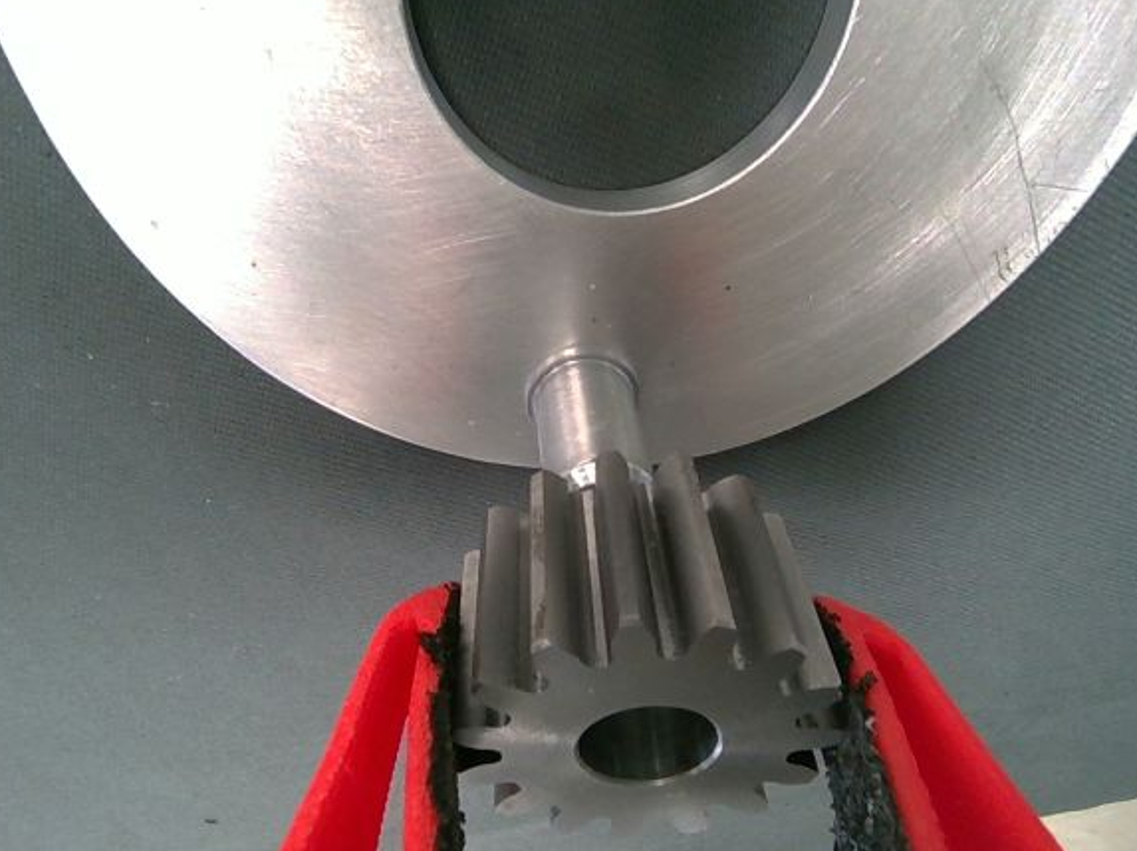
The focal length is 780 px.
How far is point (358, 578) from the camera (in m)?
0.145
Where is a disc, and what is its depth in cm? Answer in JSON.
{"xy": [241, 104], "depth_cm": 8.7}
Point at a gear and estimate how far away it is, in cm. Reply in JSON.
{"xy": [651, 675], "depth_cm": 7.3}
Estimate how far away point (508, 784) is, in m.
0.087
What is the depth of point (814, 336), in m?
0.112
